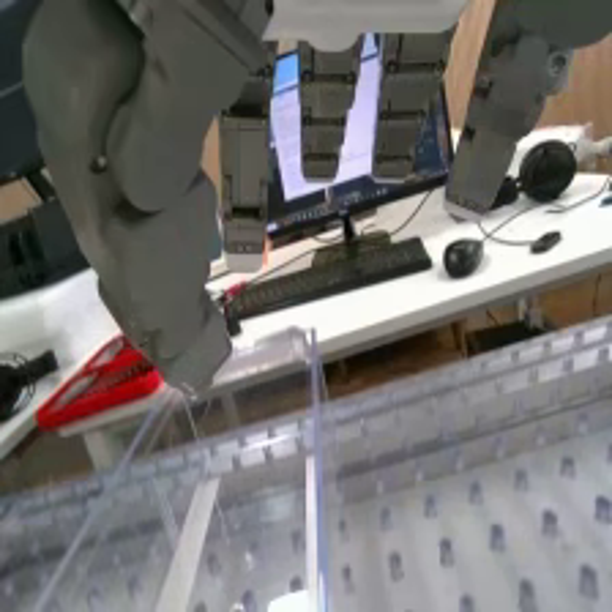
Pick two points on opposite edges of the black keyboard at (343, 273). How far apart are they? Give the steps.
Actual span: about 42.4 cm
Edge pixels: (228, 305), (423, 252)
Span in the image = sqrt((423 - 228)^2 + (305 - 252)^2) = 202 px
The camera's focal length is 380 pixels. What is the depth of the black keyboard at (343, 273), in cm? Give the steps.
Distance from the camera = focal length * actual span / span in the image = 380 * 42.4 / 202 = 79.8 cm
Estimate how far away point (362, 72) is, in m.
0.872
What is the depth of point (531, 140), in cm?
96.3
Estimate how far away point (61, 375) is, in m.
0.811
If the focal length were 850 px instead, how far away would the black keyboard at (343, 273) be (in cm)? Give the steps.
Distance from the camera = focal length * actual span / span in the image = 850 * 42.4 / 202 = 178.4 cm
